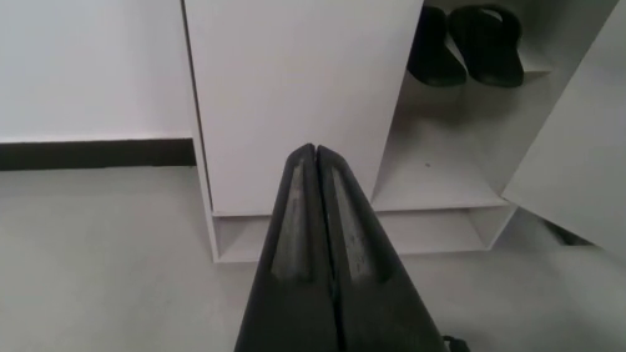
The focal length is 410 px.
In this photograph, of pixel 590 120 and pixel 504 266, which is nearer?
pixel 590 120

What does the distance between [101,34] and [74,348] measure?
1.716 ft

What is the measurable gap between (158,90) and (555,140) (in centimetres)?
69.4

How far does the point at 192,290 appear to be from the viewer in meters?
0.698

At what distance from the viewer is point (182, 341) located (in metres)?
0.639

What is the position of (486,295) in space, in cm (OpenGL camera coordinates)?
(32.2, -22.2, -77.6)

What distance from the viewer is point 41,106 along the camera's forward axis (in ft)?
2.443

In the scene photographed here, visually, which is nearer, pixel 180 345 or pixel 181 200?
pixel 180 345

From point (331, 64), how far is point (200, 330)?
1.537ft

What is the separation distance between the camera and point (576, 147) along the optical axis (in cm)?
64.3

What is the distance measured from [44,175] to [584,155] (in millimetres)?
1003

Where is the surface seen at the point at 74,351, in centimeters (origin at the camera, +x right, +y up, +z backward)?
(-37.4, -27.4, -60.1)

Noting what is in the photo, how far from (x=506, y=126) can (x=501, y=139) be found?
0.081ft

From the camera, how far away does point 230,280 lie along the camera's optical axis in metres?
0.721

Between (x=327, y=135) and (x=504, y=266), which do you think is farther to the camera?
(x=504, y=266)

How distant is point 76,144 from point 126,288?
334 millimetres

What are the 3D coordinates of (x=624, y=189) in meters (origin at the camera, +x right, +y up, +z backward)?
(0.465, -0.020, -0.637)

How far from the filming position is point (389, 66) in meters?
0.540

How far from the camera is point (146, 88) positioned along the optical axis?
758 mm

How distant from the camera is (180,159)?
869 mm

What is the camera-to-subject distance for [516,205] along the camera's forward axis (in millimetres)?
736
